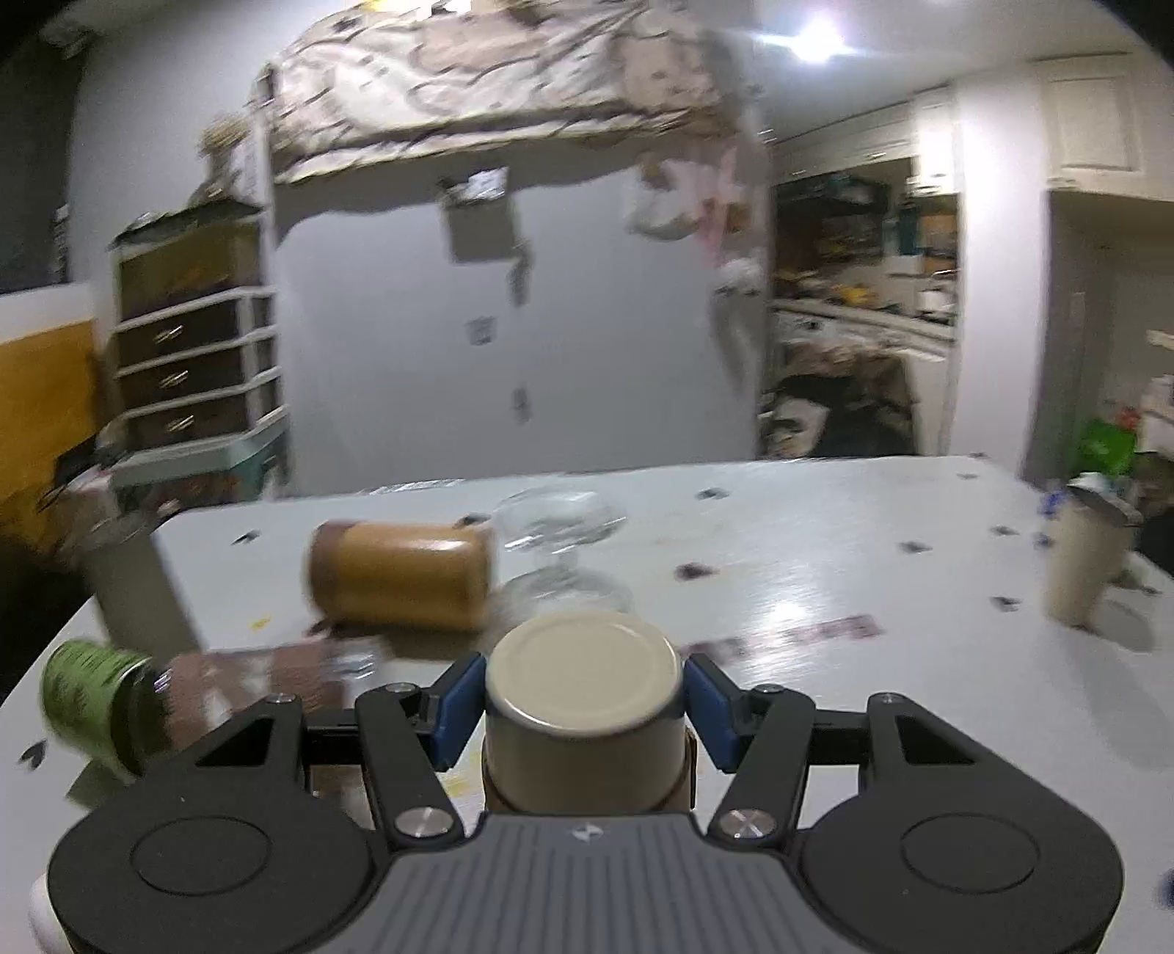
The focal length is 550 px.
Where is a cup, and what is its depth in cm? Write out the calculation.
Location: (585, 705)
Edges: (486, 712), (683, 712)
Apparent size = 683 − 486 = 197 px
True size ≈ 4.5 cm
Distance from the camera = focal length × true size / apparent size = 550 × 4.5 / 197 = 12.6 cm
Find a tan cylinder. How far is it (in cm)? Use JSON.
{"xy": [400, 577], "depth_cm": 33.8}
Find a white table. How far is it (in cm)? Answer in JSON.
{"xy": [844, 588], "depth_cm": 41.0}
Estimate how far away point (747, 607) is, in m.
0.391
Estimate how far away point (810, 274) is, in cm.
300.1
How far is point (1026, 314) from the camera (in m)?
1.258
